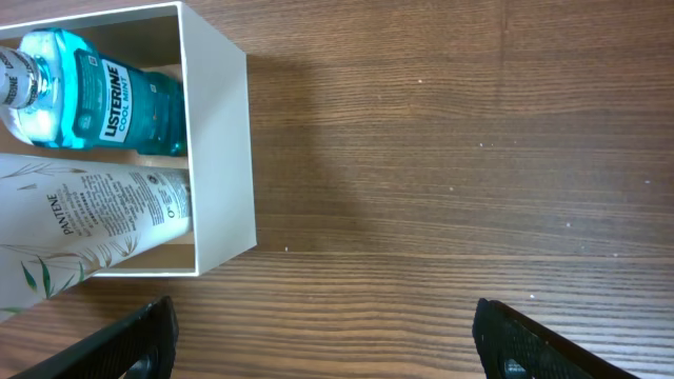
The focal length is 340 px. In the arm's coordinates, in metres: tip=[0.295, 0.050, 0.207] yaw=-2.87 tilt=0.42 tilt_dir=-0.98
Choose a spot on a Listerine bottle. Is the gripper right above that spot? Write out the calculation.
Listerine bottle: pixel (82, 103)
Where the gripper would land: (367, 219)
Offset right in the picture ≈ -0.178 m
Offset up in the picture ≈ 0.084 m
Picture right, in the arm's axes = (cos(yaw), sin(yaw)) = (cos(-2.87), sin(-2.87)) = (-0.963, -0.268)
Picture up, in the arm's axes = (-sin(yaw), cos(yaw)) = (0.268, -0.963)
Move = offset right × picture right + offset up × picture up = -0.178 × (-0.963, -0.268) + 0.084 × (0.268, -0.963) = (0.194, -0.033) m
Goal = tip + move = (0.295, 0.050) + (0.194, -0.033) = (0.489, 0.017) m
Length of the move = √(0.194² + (-0.033)²) = 0.197 m
Lined up (within 0.02 m)? 0.197 ≥ 0.02, so no
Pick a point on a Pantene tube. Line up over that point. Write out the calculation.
Pantene tube: pixel (90, 211)
Where the gripper would land: (367, 219)
Offset right in the picture ≈ -0.137 m
Offset up in the picture ≈ 0.019 m
Picture right, in the arm's axes = (cos(yaw), sin(yaw)) = (cos(-2.87), sin(-2.87)) = (-0.963, -0.268)
Picture up, in the arm's axes = (-sin(yaw), cos(yaw)) = (0.268, -0.963)
Move = offset right × picture right + offset up × picture up = -0.137 × (-0.963, -0.268) + 0.019 × (0.268, -0.963) = (0.137, 0.018) m
Goal = tip + move = (0.295, 0.050) + (0.137, 0.018) = (0.432, 0.068) m
Length of the move = √(0.137² + 0.018²) = 0.138 m
Already lined up (within 0.02 m)? 0.138 ≥ 0.02, so no
